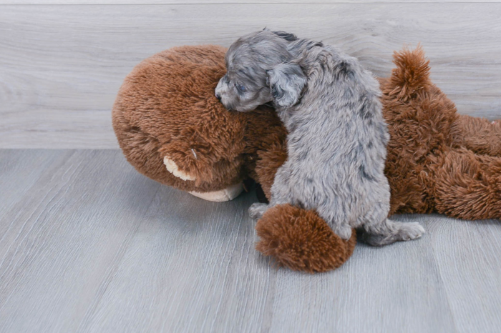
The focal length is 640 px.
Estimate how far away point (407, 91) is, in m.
0.74
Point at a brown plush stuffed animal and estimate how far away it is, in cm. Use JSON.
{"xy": [413, 170], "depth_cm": 73.7}
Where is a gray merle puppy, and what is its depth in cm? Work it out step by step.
Pixel: (320, 130)
Opposite edges: (258, 31), (388, 241)
Span in the image = sqrt((388 - 258)^2 + (241 - 31)^2) = 247 px
Actual span: about 25.4 cm
Distance from the camera = focal length * actual span / span in the image = 640 * 25.4 / 247 = 65.8 cm
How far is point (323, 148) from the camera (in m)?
0.65
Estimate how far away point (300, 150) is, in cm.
65.8
